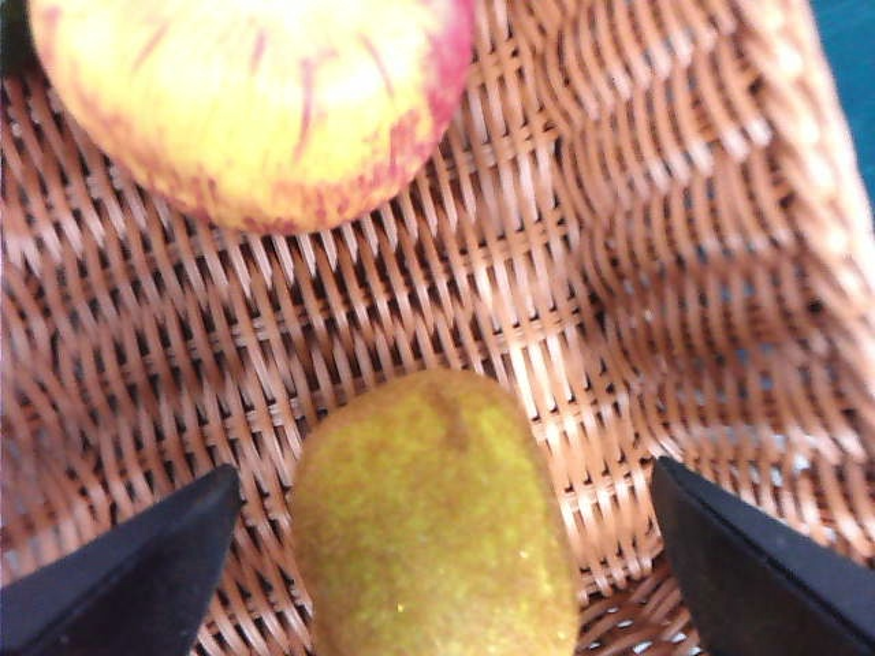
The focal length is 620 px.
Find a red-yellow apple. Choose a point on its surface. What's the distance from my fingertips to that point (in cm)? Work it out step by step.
Where the fingertips would meet: at (452, 478), depth: about 12.3 cm
Red-yellow apple: at (261, 96), depth: about 8.8 cm
Ahead = object depth - fingertip depth = 8.8 - 12.3 = -3.5 cm
Right of the fingertips: about -2.7 cm
Down from the fingertips: about -6.2 cm
Distance = sqrt(ahead^2 + right^2 + down^2) = sqrt((-3.5)^2 + (-2.7)^2 + (-6.2)^2) = 7.6 cm
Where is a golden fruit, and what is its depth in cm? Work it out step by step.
Location: (435, 525)
Edge pixels: (291, 511), (559, 511)
Size in pixels = 559 - 291 = 268 px
Actual size: about 5.1 cm
Depth = focal length * actual size / size in pixels = 620 * 5.1 / 268 = 11.8 cm
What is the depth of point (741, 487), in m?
0.140
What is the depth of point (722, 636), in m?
0.097
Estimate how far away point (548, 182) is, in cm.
15.8
